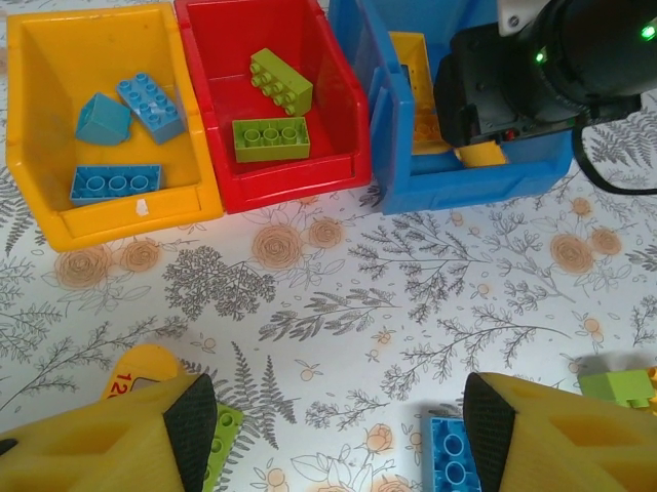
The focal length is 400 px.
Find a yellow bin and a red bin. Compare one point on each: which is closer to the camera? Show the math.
Yellow bin: at (62, 72), depth ≈ 33.0 cm
Red bin: at (216, 62), depth ≈ 37.5 cm
Comparison: 33.0 < 37.5
Closer to the camera: yellow bin
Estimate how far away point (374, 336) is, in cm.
30.3
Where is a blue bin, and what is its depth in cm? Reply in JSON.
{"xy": [484, 182], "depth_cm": 31.2}
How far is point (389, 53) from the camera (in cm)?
27.9
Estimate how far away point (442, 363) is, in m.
0.30
